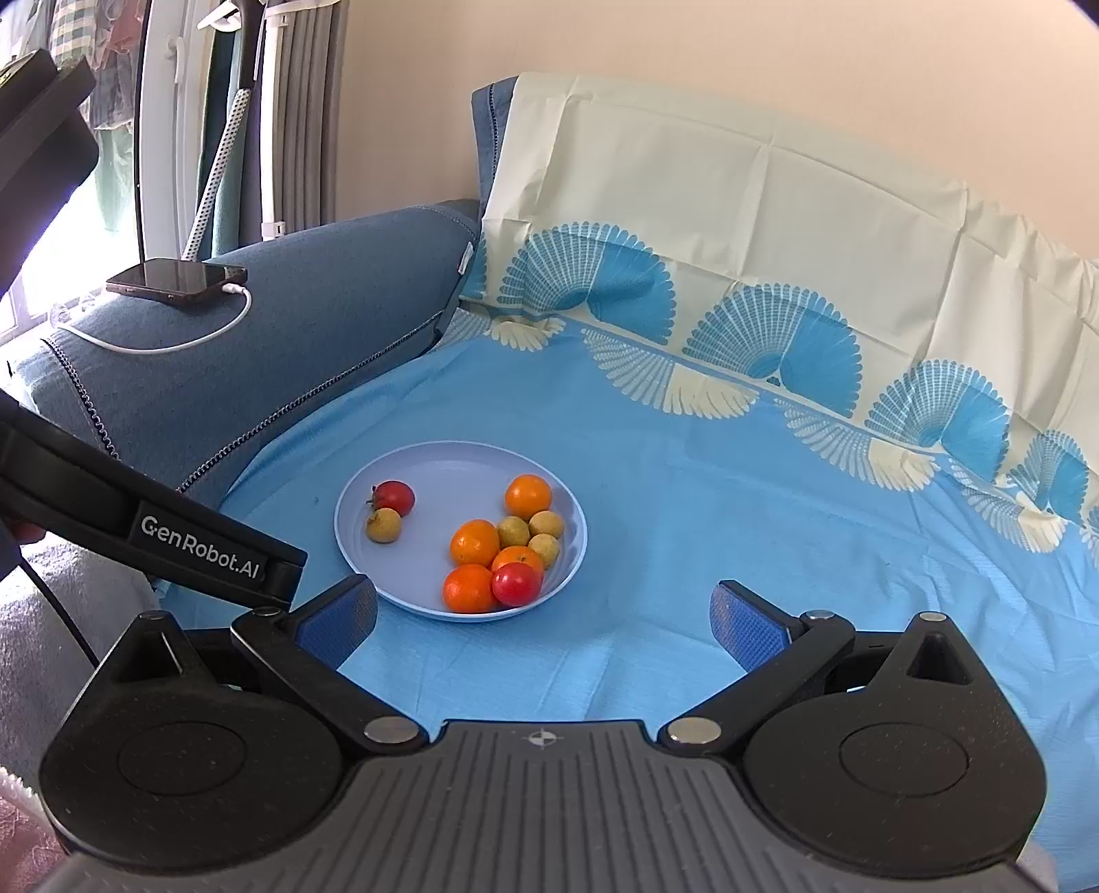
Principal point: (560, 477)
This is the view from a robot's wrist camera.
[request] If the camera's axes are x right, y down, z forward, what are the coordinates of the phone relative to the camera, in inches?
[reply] [-13.4, -6.4, 13.7]
